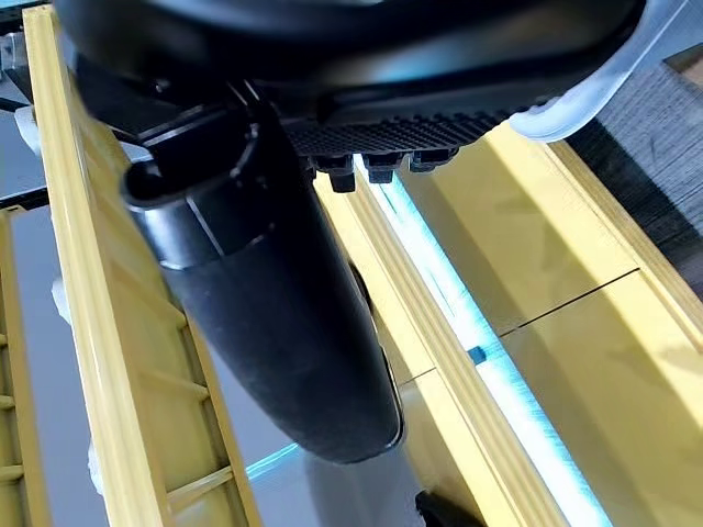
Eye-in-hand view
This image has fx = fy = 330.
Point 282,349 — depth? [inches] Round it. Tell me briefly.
The z-distance from the camera to point 282,349 is 3 inches.

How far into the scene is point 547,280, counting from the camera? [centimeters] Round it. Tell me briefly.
The z-distance from the camera to point 547,280 is 71 centimeters.

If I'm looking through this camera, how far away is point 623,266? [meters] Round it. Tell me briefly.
Measured from the camera, point 623,266 is 0.57 meters away.

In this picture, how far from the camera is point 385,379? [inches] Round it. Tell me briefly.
The camera sees point 385,379 at a depth of 4 inches.

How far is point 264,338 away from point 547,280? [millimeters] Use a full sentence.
A string stretched from point 264,338 to point 547,280 would measure 777 millimeters.

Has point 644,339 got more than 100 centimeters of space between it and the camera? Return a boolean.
False

